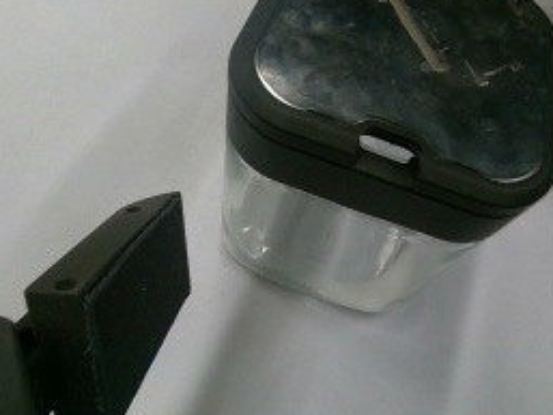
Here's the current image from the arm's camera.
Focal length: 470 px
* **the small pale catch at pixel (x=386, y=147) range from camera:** 94 mm
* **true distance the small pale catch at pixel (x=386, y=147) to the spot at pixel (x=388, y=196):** 10 mm
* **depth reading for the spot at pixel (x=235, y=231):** 146 mm
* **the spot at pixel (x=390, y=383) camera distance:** 151 mm
